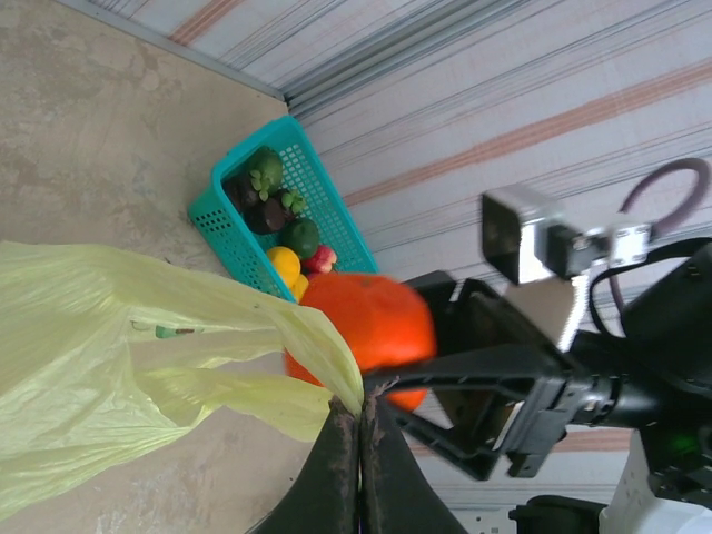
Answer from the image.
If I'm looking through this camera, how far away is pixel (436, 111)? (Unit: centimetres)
~81.9 cm
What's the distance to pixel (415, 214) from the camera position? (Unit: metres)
~0.849 m
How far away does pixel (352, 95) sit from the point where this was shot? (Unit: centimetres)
~90.0 cm
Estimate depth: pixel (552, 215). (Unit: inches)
~7.8 in
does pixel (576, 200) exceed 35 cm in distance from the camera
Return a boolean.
true
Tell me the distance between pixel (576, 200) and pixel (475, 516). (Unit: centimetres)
~59.7 cm
